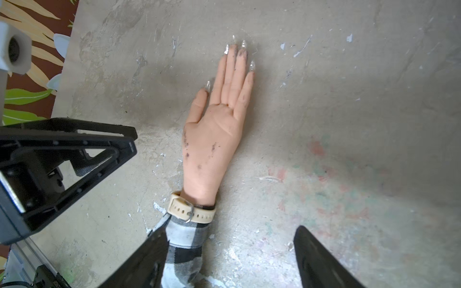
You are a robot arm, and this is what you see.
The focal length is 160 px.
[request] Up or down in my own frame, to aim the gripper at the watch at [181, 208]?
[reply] down
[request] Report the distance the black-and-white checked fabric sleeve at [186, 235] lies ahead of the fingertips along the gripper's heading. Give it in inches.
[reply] 2.1 in
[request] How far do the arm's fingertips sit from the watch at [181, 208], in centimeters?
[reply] 10.0 cm
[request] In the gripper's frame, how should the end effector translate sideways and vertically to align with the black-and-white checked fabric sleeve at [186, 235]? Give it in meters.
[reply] left 0.048 m, down 0.077 m
